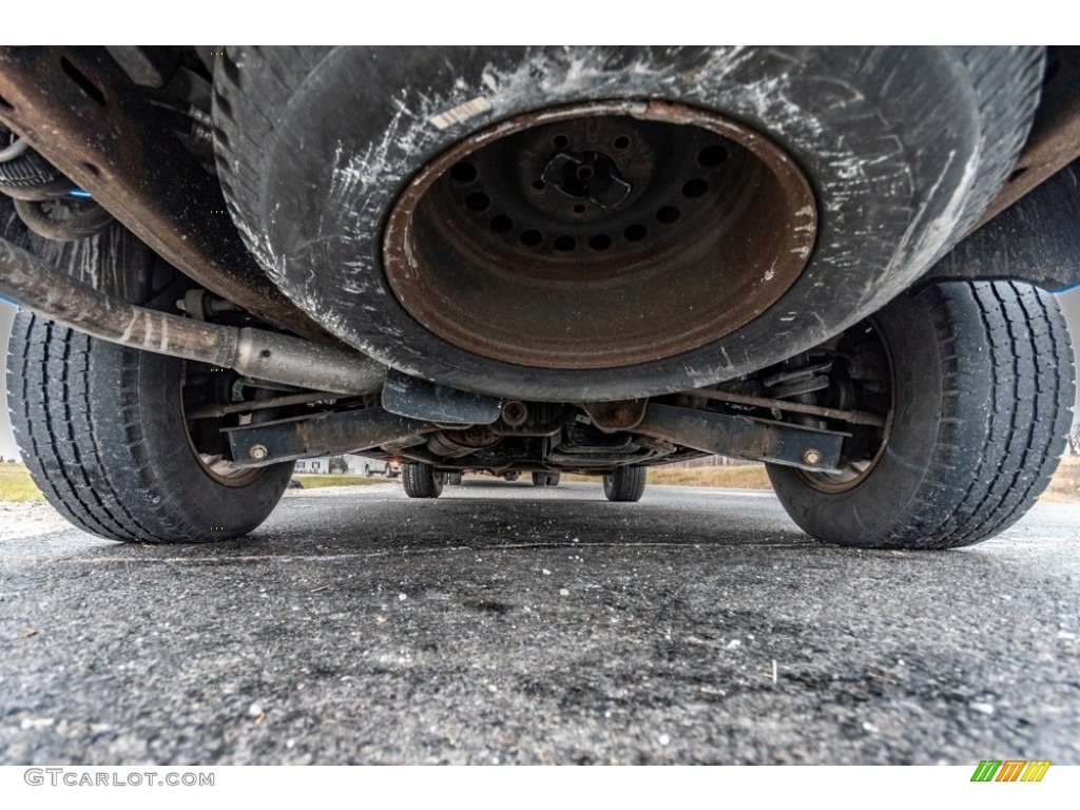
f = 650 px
Query: Report the depth value at the point at (161, 383). Report lengths in centimeters. No need to be exact.
Result: roughly 124 cm
Query: Give the depth of the worn rear tire at (955, 422) relative to the camera. Report lengths in centimeters. No need to be exact.
Result: roughly 119 cm
Query: Who's farther from the camera here, the point at (750, 192) or the point at (934, 516)?
Result: the point at (934, 516)
